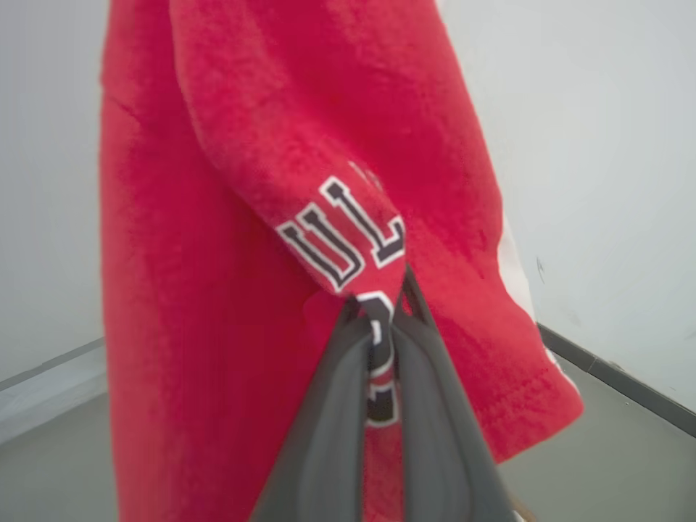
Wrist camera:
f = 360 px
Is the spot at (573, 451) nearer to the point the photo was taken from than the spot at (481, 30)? yep
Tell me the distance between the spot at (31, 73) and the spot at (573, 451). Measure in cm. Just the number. 97.0
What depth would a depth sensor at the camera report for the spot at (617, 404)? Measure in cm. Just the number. 63.9
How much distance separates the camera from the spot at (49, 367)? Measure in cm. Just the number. 60.4
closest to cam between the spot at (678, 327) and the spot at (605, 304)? spot at (678, 327)
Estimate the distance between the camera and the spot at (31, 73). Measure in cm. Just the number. 47.8
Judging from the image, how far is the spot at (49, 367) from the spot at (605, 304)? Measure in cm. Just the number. 100.1
